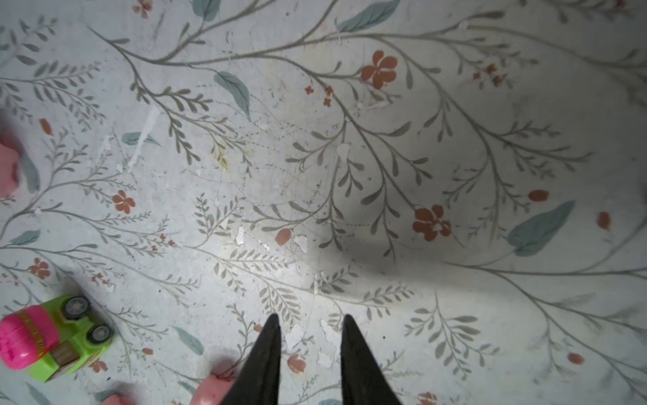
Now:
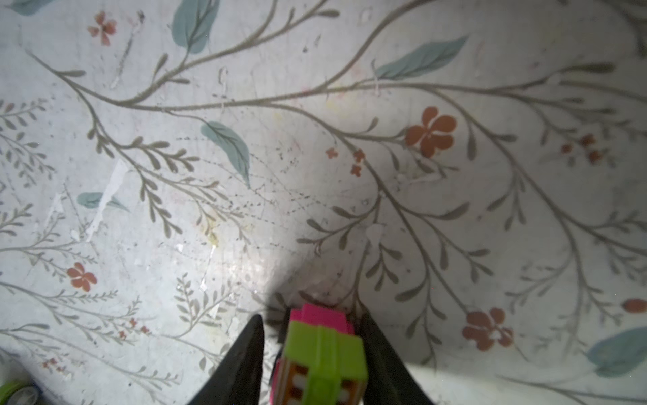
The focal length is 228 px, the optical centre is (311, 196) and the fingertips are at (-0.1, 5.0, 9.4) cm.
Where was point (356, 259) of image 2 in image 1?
[330, 172]
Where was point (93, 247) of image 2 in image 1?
[133, 176]
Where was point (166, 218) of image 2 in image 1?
[188, 149]
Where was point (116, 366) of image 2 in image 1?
[149, 276]
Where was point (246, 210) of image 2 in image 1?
[248, 139]
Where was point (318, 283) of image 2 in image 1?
[303, 194]
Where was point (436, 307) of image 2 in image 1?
[392, 208]
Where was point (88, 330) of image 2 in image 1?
[127, 246]
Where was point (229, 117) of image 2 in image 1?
[234, 67]
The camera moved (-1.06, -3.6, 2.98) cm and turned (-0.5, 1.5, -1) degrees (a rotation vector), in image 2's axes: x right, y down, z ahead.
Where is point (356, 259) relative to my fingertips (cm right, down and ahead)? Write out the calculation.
In image 1: (330, 172)
Lens distortion: small
With the camera's turn undone = (330, 172) rotated by (0.5, -1.5, 1) degrees = (324, 170)
Parallax in y = 170 − 259 = -89 px
Pixels from centre = 170 − 196 = -26 px
Depth = (focal length × move down − pixels from centre × move ahead) ÷ parallax = (228 × (-3.6) − (-26) × 2.98) ÷ (-89) = (-820.8 − (-77.48)) ÷ (-89) = -743.32 ÷ (-89) = 8.4 cm
Right of the camera ≈ 1.7 cm
Down from the camera ≈ 2.1 cm
Offset = (right, down, depth) − fingertips = (1.7, 2.1, 8.4) − (-0.1, 5.0, 9.4) = (1.8, -2.9, -1.0) cm
Between the fingers? no
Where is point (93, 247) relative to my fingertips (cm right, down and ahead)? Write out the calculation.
In image 1: (133, 176)
Lens distortion: small
With the camera's turn undone = (133, 176) rotated by (0.5, -1.5, 1) degrees = (123, 170)
Parallax in y = 170 − 247 = -77 px
Pixels from centre = 170 − 196 = -26 px
Depth = (focal length × move down − pixels from centre × move ahead) ÷ parallax = (228 × (-3.6) − (-26) × 2.98) ÷ (-77) = (-820.8 − (-77.48)) ÷ (-77) = -743.32 ÷ (-77) = 9.7 cm
Right of the camera ≈ -9.3 cm
Down from the camera ≈ 2.0 cm
Offset = (right, down, depth) − fingertips = (-9.3, 2.0, 9.7) − (-0.1, 5.0, 9.4) = (-9.2, -3.0, 0.3) cm
Between the fingers? no
